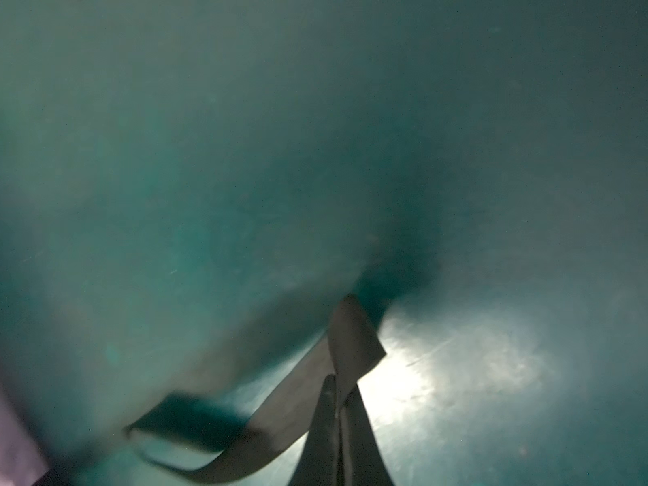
Distance of the spot at pixel (41, 361) from the lens in mm? Answer: 191
Out of the spot at pixel (265, 405) and the spot at pixel (214, 54), which is closer in? Answer: spot at pixel (214, 54)
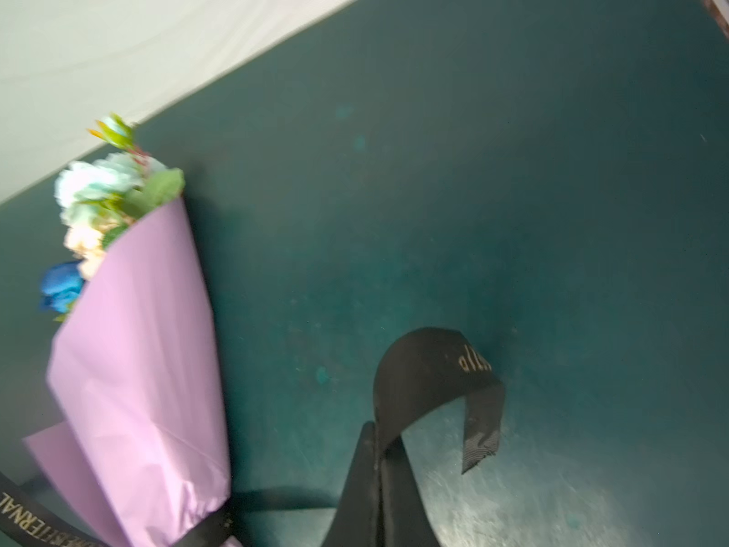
Distance of the spot at pixel (494, 236) from the lens in mm? Answer: 256
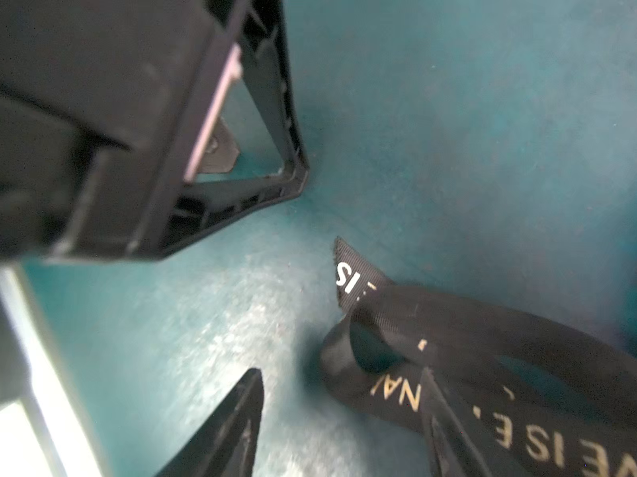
Distance of the spot at pixel (574, 346) from the lens in mm? Answer: 115
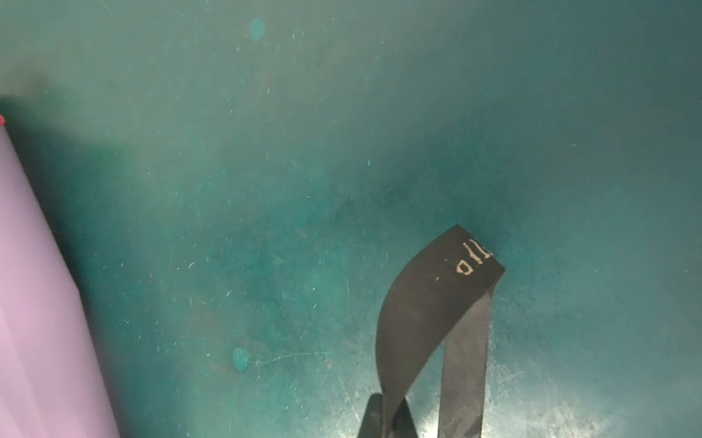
Distance of the spot at pixel (511, 59) from the lens in mm? Answer: 185
